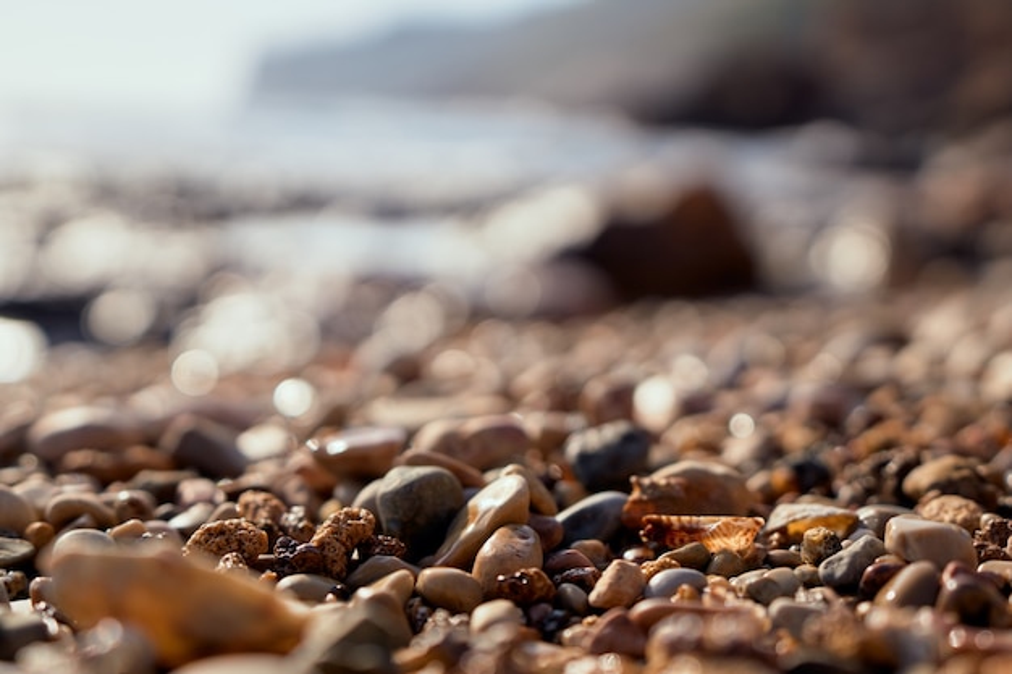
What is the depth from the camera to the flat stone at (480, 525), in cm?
44.7
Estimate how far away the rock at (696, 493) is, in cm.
48.3
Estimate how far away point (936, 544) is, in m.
0.416
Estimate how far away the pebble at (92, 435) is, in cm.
58.7
